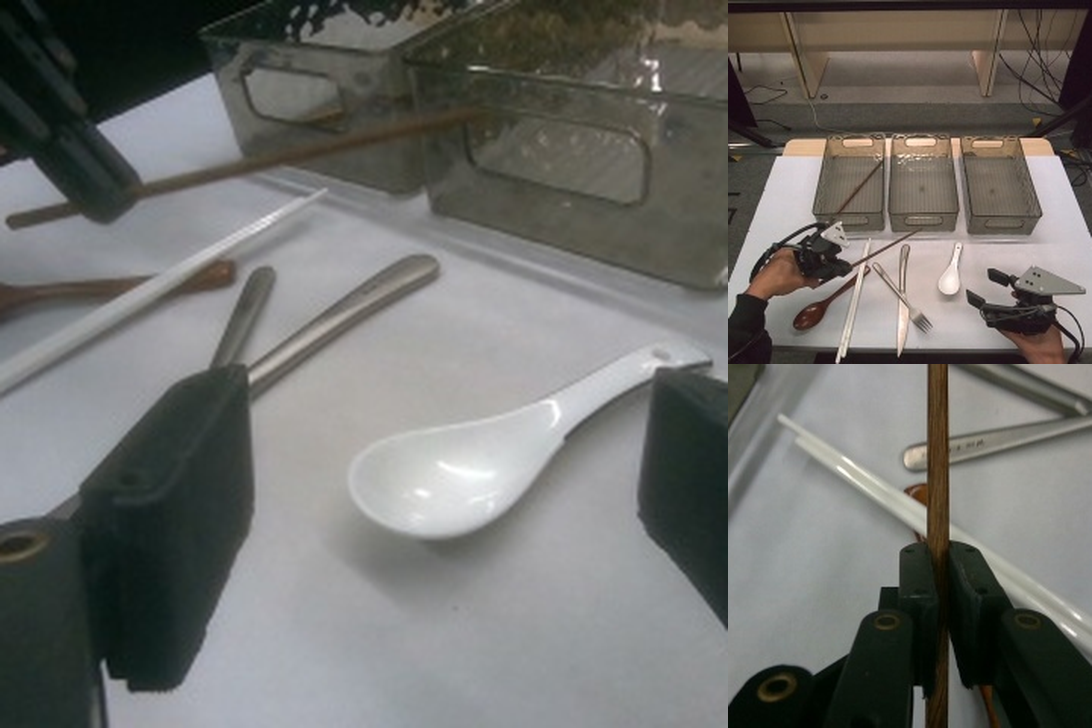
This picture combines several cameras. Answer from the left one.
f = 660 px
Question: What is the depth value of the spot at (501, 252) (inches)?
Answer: about 11.8 inches

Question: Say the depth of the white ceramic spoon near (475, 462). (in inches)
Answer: about 7.9 inches

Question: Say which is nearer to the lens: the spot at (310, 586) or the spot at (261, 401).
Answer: the spot at (310, 586)

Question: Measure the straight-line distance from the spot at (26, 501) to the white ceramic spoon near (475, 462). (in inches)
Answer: about 6.4 inches

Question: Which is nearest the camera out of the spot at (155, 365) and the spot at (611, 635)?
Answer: the spot at (611, 635)

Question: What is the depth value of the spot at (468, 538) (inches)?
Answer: about 7.6 inches

